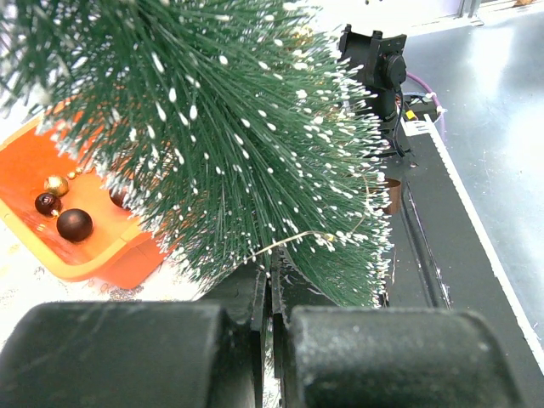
[INFO] range to the spot at pixel (141, 42): 8.0 cm
[INFO] excess range of the spot at pixel (388, 35) relative to the spot at pixel (325, 154): 31.8 cm
[INFO] the spot at pixel (58, 84) camera depth: 7.7 cm
[INFO] 3D distance between the spot at pixel (331, 248) and the spot at pixel (53, 153): 63.4 cm
[INFO] depth reading for the spot at pixel (331, 248): 12.5 cm
[INFO] the spot at pixel (53, 153) distance from viewpoint: 59.0 cm
